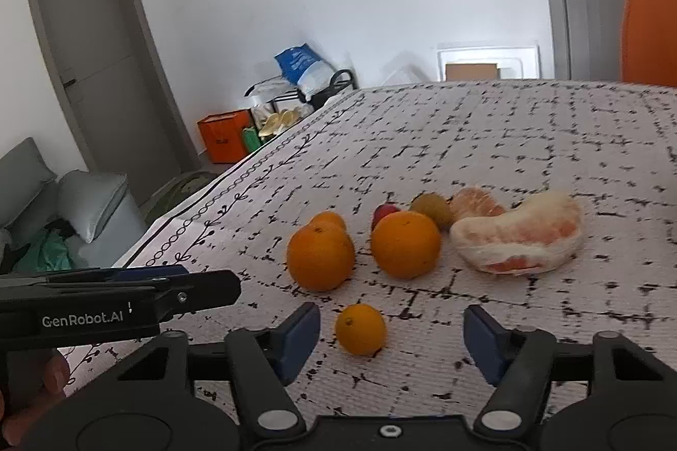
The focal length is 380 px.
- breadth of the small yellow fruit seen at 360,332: 24mm.
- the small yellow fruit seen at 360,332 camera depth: 172mm.
